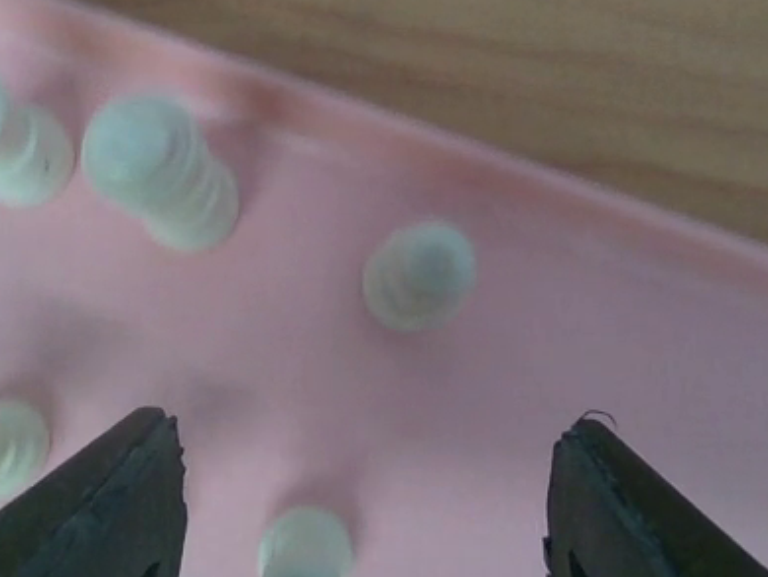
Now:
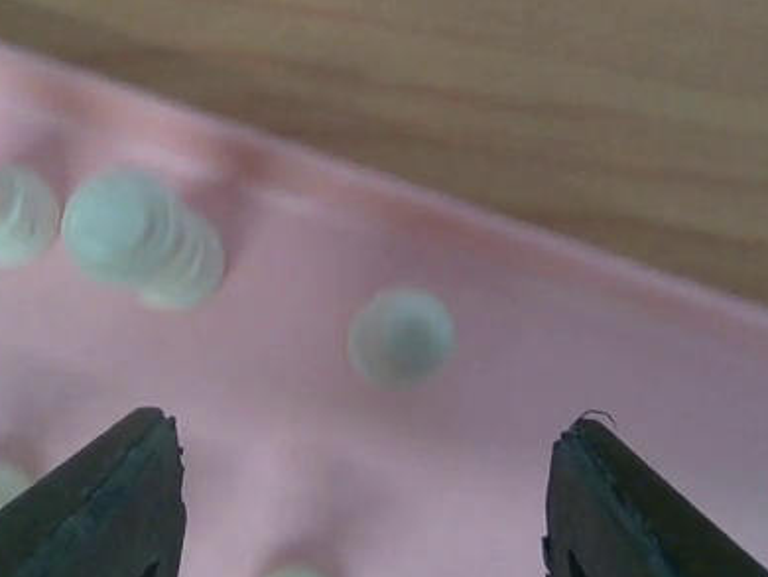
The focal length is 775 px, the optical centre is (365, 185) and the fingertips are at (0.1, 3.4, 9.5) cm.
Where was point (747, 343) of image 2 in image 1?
[763, 287]
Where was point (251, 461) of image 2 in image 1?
[263, 405]
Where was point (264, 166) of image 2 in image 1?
[280, 107]
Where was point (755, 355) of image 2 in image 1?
out of view
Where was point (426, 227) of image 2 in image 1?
[440, 167]
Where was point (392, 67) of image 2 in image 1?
[408, 13]
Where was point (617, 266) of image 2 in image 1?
[634, 209]
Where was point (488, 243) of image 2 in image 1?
[504, 183]
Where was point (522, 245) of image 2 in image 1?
[538, 186]
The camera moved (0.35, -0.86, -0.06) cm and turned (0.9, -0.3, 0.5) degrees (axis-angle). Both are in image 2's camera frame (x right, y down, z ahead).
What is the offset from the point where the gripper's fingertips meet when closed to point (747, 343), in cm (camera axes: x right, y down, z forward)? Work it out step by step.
Same point in image 1: (763, 287)
Lens distortion: small
Without the rotation = (763, 287) rotated by (-0.9, 0.3, -0.5) degrees = (770, 296)
Shift in y = 296 − 343 = -47 px
Pixels from centre = 296 − 185 = 111 px
Depth = (focal length × move down − pixels from centre × move ahead) ÷ shift = (775 × (-0.86) − 111 × (-0.06)) ÷ (-47) = (-666.5 − (-6.66)) ÷ (-47) = -659.84 ÷ (-47) = 14.0 cm
Right of the camera = (x − centre x) × depth ÷ focal length = (747 − 365) × 14.0 ÷ 775 = 6.9 cm
Down from the camera = (y − centre y) × depth ÷ focal length = (343 − 185) × 14.0 ÷ 775 = 2.9 cm
From the fingertips = (right, down, depth) − fingertips = (6.9, 2.9, 14.0) − (0.1, 3.4, 9.5) = (6.8, -0.5, 4.5) cm
Would closing now pinch that exact spot? no
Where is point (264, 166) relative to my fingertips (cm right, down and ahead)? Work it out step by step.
Same point in image 1: (280, 107)
Lens distortion: small
Without the rotation = (280, 107) rotated by (-0.9, 0.3, -0.5) degrees = (284, 120)
Shift in y = 120 − 166 = -46 px
Pixels from centre = 120 − 185 = -65 px
Depth = (focal length × move down − pixels from centre × move ahead) ÷ shift = (775 × (-0.86) − (-65) × (-0.06)) ÷ (-46) = (-666.5 − 3.9) ÷ (-46) = -670.4 ÷ (-46) = 14.6 cm
Right of the camera = (x − centre x) × depth ÷ focal length = (264 − 365) × 14.6 ÷ 775 = -1.9 cm
Down from the camera = (y − centre y) × depth ÷ focal length = (166 − 185) × 14.6 ÷ 775 = -0.4 cm
From the fingertips = (right, down, depth) − fingertips = (-1.9, -0.4, 14.6) − (0.1, 3.4, 9.5) = (-2.0, -3.8, 5.1) cm
Would closing now pinch that exact spot? no
